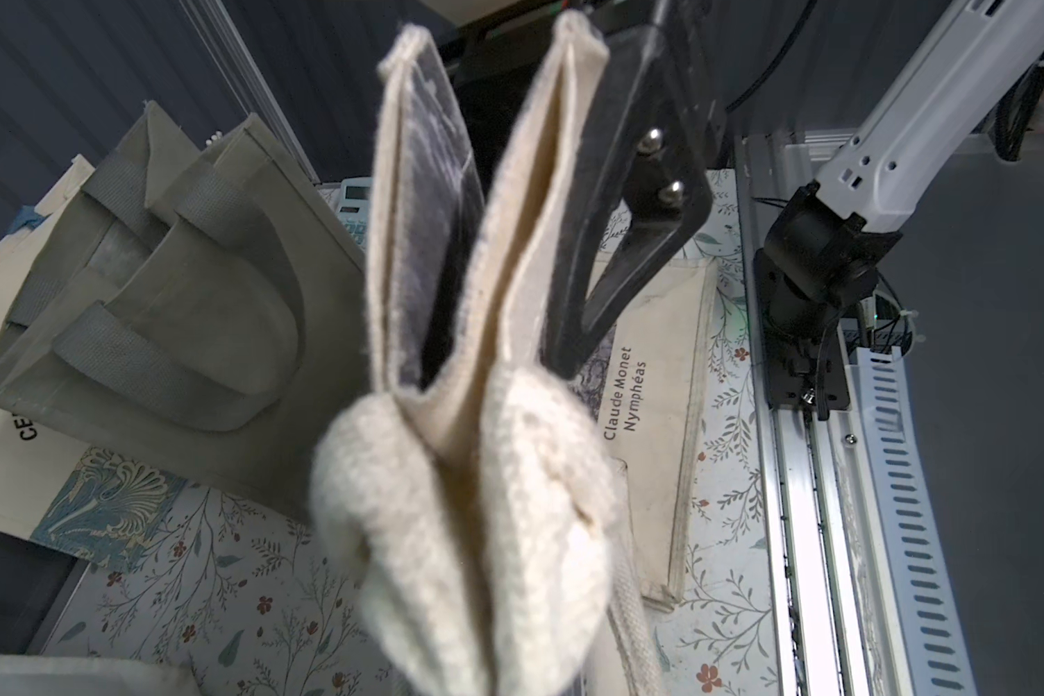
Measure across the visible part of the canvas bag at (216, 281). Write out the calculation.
Actual size ≈ 25.2 cm
Endpoints: (135, 457), (279, 145)
Size in the image = √((279 - 135)² + (457 - 145)²) = 344 px
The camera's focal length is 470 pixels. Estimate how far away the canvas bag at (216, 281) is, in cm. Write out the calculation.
Depth = focal length · actual size / size in the image = 470 · 25.2 / 344 = 34.4 cm
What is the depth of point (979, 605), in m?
0.362
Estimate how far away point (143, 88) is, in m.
0.584
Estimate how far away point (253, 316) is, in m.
0.378
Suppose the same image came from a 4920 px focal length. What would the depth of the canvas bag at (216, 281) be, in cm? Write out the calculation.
Depth = focal length · actual size / size in the image = 4920 · 25.2 / 344 = 360.4 cm
